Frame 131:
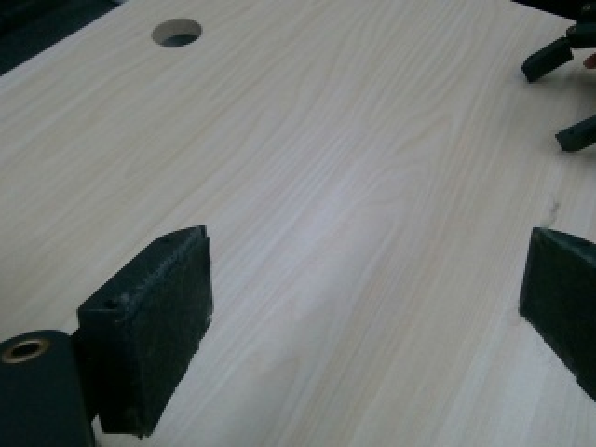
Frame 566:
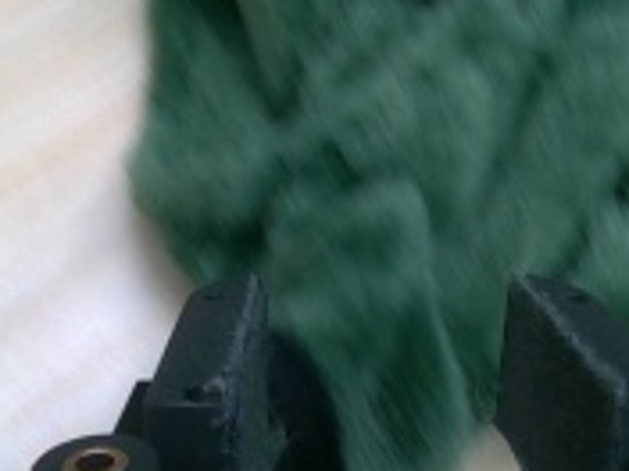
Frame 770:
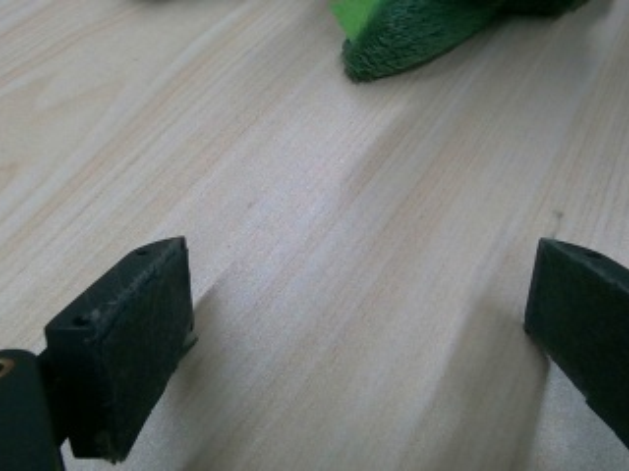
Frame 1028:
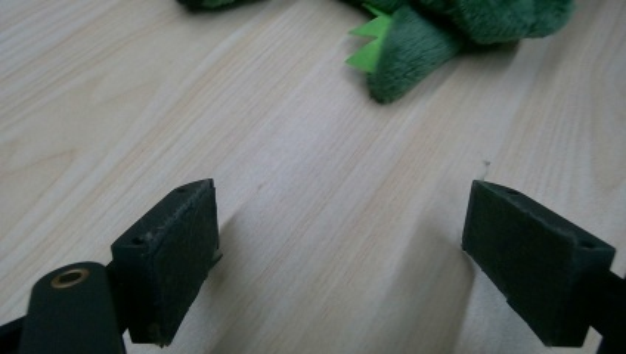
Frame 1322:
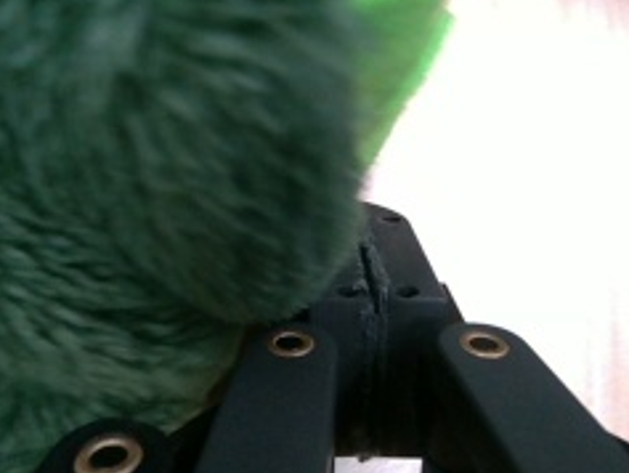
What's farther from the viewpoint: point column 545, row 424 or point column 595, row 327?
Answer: point column 595, row 327
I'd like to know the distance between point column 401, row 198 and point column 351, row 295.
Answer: about 5.5 cm
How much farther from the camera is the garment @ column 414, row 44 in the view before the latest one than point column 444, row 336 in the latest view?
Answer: 5.0 cm
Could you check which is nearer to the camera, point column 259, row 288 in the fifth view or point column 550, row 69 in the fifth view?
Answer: point column 259, row 288 in the fifth view
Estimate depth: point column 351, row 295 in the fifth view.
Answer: about 8.3 cm
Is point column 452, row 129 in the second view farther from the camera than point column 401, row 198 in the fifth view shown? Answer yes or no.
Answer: yes
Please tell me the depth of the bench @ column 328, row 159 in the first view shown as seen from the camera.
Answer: about 31.9 cm
